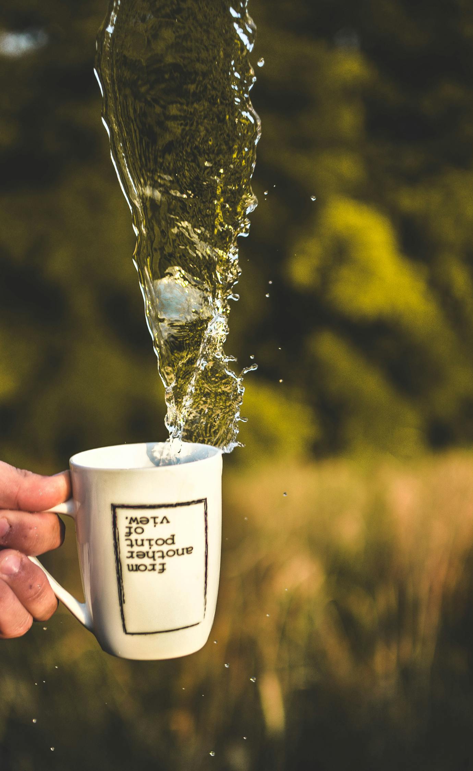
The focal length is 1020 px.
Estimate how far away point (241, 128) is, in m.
0.729
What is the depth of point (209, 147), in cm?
72.4
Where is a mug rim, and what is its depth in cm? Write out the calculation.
Position in the image: (131, 445)
Edge pixels: (69, 461), (220, 453)
Size in the image = √((220 − 69)² + (461 − 453)²) = 151 px
Real size ≈ 8.2 cm
Depth = focal length × real size ÷ size in the image = 1020 × 8.2 ÷ 151 = 55.4 cm
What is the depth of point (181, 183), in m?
0.715
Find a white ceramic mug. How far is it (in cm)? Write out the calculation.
Position in the image: (146, 546)
Edge pixels: (146, 444), (146, 658)
Size in the image = 658 − 444 = 214 px
Real size ≈ 11.1 cm
Depth = focal length × real size ÷ size in the image = 1020 × 11.1 ÷ 214 = 52.9 cm
